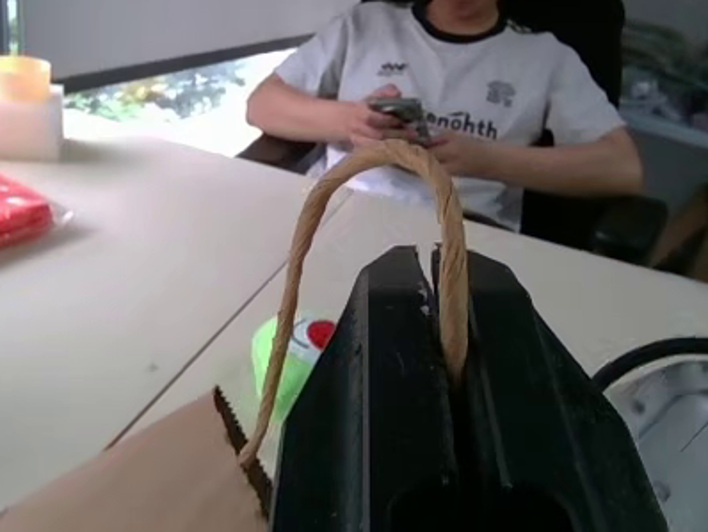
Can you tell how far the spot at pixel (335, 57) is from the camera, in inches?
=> The camera is 43.3 in from the spot at pixel (335, 57).
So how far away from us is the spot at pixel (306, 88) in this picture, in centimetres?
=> Roughly 113.1 cm from the viewpoint.
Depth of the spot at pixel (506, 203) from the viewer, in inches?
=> Somewhere near 40.9 in.
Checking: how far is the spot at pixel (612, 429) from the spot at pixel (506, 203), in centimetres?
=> That's roughly 99.8 cm.
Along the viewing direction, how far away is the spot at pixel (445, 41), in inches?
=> It's roughly 40.8 in from the lens.
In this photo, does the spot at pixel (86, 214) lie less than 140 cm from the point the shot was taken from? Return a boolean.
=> True
